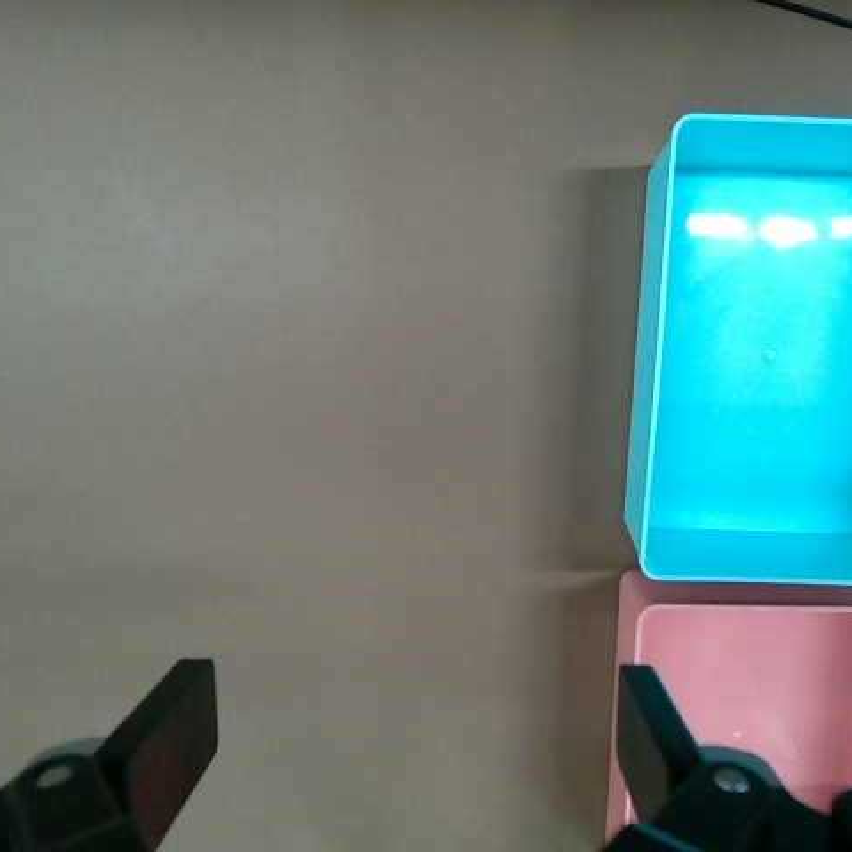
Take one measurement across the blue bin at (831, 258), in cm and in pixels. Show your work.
Physical size ≈ 32.4 cm
Opposite edges: (809, 582), (842, 119)
Size in the image = √((842 − 809)² + (582 − 119)²) = 464 px
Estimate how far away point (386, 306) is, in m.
0.564
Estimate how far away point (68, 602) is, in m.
0.600
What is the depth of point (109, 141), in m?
0.547
